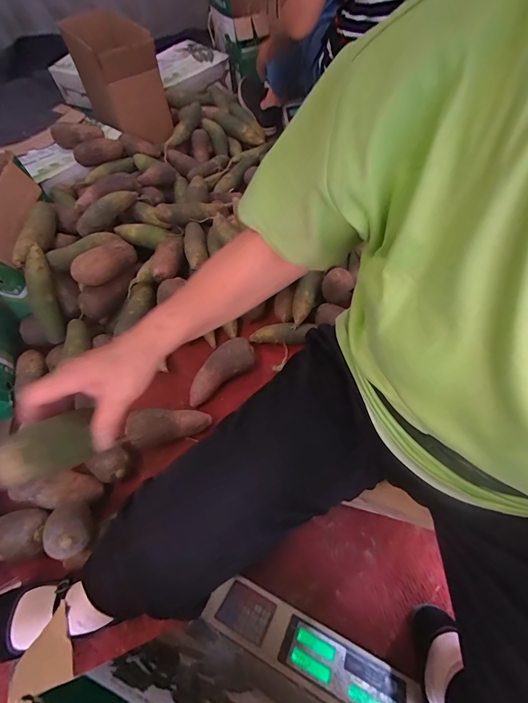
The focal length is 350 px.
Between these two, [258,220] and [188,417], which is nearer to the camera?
[258,220]

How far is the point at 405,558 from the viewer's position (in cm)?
60.8

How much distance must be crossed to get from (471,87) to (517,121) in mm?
30

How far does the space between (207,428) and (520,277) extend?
64.5 cm

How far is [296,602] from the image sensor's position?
57.9cm

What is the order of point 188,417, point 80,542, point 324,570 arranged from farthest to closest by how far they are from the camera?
1. point 188,417
2. point 324,570
3. point 80,542

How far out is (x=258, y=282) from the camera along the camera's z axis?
379 mm

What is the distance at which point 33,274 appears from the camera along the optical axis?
0.770m

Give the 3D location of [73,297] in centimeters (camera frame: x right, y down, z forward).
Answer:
(-46.3, -13.2, 84.5)

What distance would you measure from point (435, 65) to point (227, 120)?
136.2 centimetres

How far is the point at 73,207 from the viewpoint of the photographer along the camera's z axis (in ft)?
3.162

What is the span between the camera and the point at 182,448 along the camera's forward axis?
76.3 cm

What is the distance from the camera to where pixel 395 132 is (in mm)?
212

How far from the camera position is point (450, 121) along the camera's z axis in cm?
18.6

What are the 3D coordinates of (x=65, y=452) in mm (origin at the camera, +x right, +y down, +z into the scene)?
(-173, 88, 302)

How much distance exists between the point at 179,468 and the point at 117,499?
455 millimetres

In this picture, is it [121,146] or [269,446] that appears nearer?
[269,446]

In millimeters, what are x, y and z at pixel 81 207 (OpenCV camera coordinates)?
(-503, -396, 958)

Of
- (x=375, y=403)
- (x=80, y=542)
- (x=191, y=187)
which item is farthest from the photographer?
(x=191, y=187)

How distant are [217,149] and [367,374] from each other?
1.270 meters

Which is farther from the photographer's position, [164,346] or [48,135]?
[48,135]

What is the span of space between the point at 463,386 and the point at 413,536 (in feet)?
1.663

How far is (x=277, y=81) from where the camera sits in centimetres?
127.0
